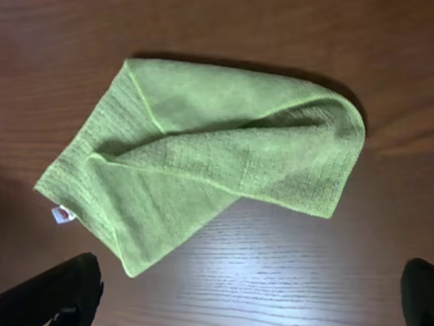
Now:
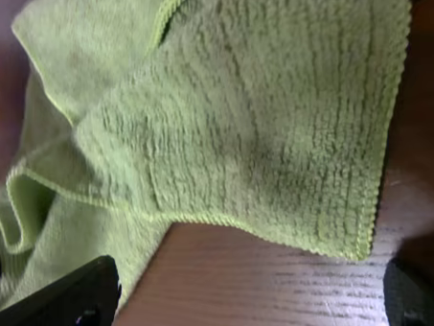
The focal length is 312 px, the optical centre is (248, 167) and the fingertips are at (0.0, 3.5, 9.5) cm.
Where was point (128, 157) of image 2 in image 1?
[234, 164]
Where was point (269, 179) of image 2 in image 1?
[300, 185]
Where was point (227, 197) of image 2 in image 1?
[274, 190]
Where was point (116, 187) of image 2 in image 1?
[211, 173]
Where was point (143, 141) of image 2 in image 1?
[245, 159]
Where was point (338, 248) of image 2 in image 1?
[323, 214]
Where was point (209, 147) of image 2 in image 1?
[276, 169]
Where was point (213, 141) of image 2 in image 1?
[279, 167]
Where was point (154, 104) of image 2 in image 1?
[260, 146]
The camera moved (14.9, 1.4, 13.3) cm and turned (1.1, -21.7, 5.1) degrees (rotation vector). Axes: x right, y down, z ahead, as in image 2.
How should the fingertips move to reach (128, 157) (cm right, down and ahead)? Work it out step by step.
Match in image 1: (234, 164)
Lens distortion: small
Without the rotation = (234, 164) rotated by (-1.1, 21.7, -5.1) degrees = (356, 166)
Shift in x = 356 − 128 = 228 px
Pixels from centre = 356 − 248 = 108 px
Depth = (focal length × move right − pixels from centre × move ahead) / shift = (312 × 14.9 − 108 × 13.3) / 228 = (4648.8 − 1436.4) / 228 = 3212.4 / 228 = 14.1 cm
Right of the camera = (x − centre x) × depth / focal length = (128 − 248) × 14.1 / 312 = -5.4 cm
Down from the camera = (y − centre y) × depth / focal length = (157 − 167) × 14.1 / 312 = -0.5 cm
From the fingertips = (right, down, depth) − fingertips = (-5.4, -0.5, 14.1) − (0.0, 3.5, 9.5) = (-5.4, -4.0, 4.6) cm
Would closing now pinch that exact spot? no
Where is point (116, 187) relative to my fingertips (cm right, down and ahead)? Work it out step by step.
Match in image 1: (211, 173)
Lens distortion: small
Without the rotation = (211, 173) rotated by (-1.1, 21.7, -5.1) degrees = (332, 177)
Shift in x = 332 − 116 = 216 px
Pixels from centre = 332 − 248 = 84 px
Depth = (focal length × move right − pixels from centre × move ahead) / shift = (312 × 14.9 − 84 × 13.3) / 216 = (4648.8 − 1117.2) / 216 = 3531.6 / 216 = 16.3 cm
Right of the camera = (x − centre x) × depth / focal length = (116 − 248) × 16.3 / 312 = -6.9 cm
Down from the camera = (y − centre y) × depth / focal length = (187 − 167) × 16.3 / 312 = 1.0 cm
From the fingertips = (right, down, depth) − fingertips = (-6.9, 1.0, 16.3) − (0.0, 3.5, 9.5) = (-6.9, -2.5, 6.8) cm
Would closing now pinch that exact spot? no
